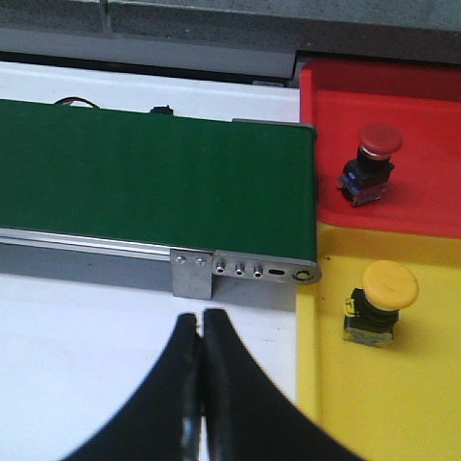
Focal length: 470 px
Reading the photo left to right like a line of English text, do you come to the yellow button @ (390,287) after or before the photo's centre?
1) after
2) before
1
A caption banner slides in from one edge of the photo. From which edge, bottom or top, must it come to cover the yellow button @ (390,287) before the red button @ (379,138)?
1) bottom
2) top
1
